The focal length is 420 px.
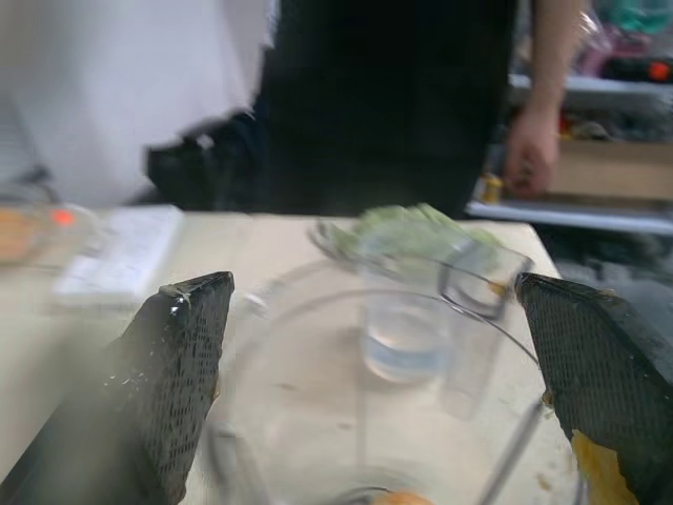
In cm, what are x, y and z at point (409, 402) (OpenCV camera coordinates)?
(5.7, 11.6, 32.6)

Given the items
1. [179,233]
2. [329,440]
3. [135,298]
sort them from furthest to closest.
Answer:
[179,233] → [135,298] → [329,440]

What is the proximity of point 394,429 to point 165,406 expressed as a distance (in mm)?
274

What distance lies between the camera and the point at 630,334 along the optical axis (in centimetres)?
6.5

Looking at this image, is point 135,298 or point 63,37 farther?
point 63,37

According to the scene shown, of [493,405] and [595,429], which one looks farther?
[493,405]

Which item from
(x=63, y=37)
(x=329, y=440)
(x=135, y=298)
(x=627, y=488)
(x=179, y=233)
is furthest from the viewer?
(x=63, y=37)

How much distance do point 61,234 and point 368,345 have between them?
39.4cm

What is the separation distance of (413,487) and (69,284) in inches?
15.62

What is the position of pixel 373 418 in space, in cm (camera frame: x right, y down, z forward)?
(2.8, 12.5, 31.5)

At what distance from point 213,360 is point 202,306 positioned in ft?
0.047

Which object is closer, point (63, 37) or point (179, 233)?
point (179, 233)

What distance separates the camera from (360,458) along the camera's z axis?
0.946 ft

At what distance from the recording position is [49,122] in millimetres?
803

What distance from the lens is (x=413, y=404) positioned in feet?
1.064

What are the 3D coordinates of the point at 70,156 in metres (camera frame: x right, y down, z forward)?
(-0.545, -0.203, 0.837)

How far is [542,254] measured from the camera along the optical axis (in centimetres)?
51.1

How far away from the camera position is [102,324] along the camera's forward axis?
40.3cm

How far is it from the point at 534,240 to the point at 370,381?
0.332 meters

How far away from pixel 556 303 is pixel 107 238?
524 millimetres

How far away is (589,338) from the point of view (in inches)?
2.87

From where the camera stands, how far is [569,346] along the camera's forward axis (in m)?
0.079

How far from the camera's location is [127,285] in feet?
1.362
